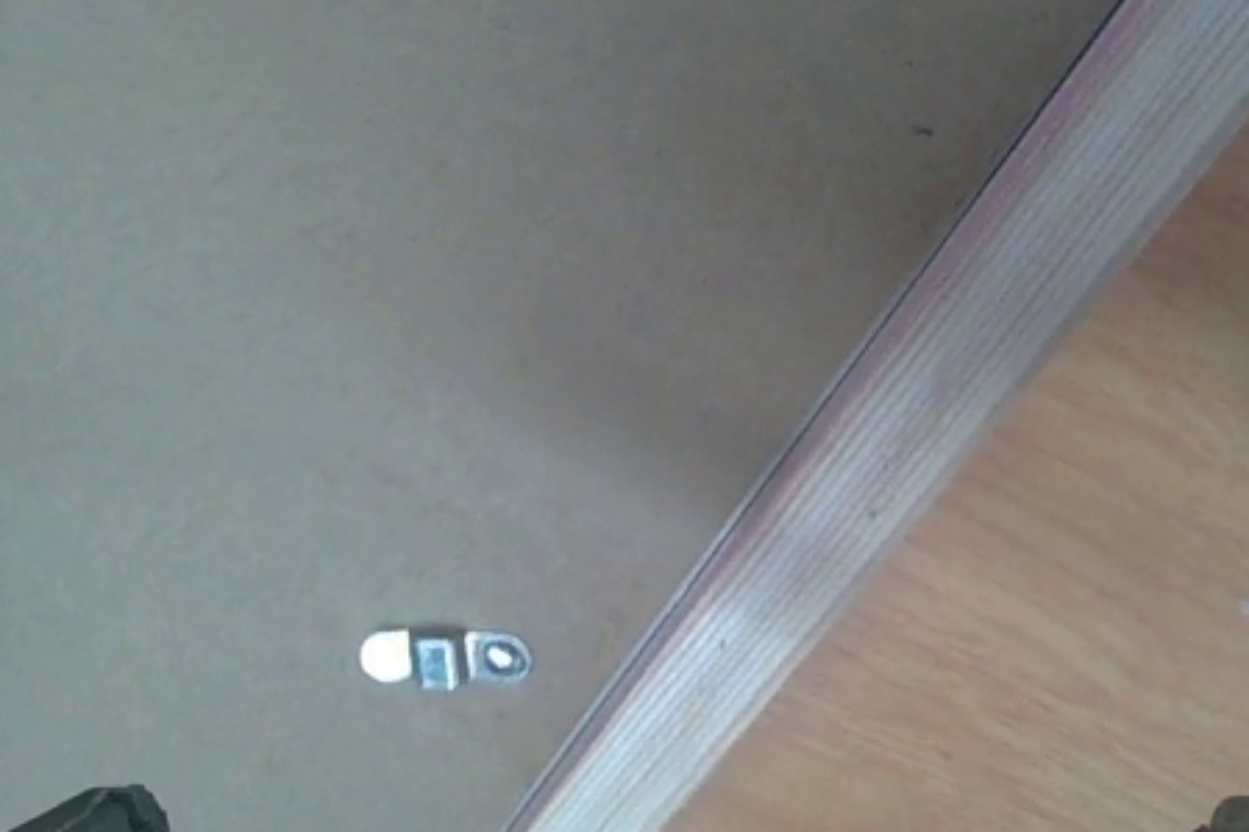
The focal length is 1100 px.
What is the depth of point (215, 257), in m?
0.144
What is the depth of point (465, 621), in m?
0.158
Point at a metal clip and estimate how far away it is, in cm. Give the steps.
Position in the image: (432, 655)
Endpoints: (360, 658), (529, 658)
Size in the image = 529 - 360 = 169 px
Physical size: about 2.6 cm
Distance = focal length * physical size / size in the image = 1100 * 2.6 / 169 = 16.9 cm
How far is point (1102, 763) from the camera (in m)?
0.151
